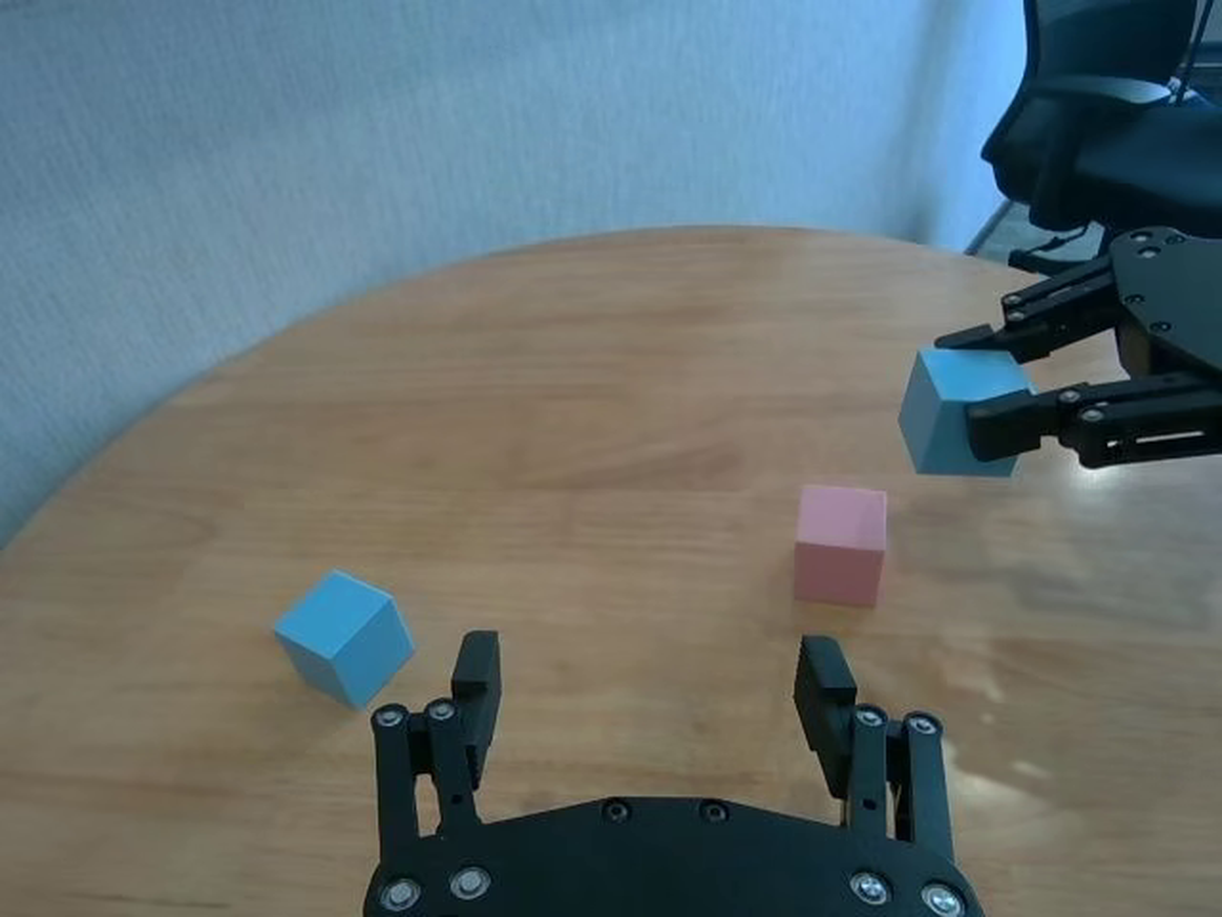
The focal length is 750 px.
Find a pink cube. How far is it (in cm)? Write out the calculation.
Pixel: (842, 520)
Edges: (835, 603), (845, 487)
Apparent size = sqrt((845 - 835)^2 + (603 - 487)^2) = 116 px
Actual size: about 4.2 cm
Depth = focal length * actual size / apparent size = 750 * 4.2 / 116 = 27.2 cm
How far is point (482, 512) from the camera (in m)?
0.337
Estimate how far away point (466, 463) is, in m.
0.367
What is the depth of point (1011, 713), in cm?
23.1
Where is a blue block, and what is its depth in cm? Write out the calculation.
Pixel: (346, 639)
Edges: (306, 595), (388, 678)
Apparent size = sqrt((388 - 306)^2 + (678 - 595)^2) = 117 px
Actual size: about 4.1 cm
Depth = focal length * actual size / apparent size = 750 * 4.1 / 117 = 26.3 cm
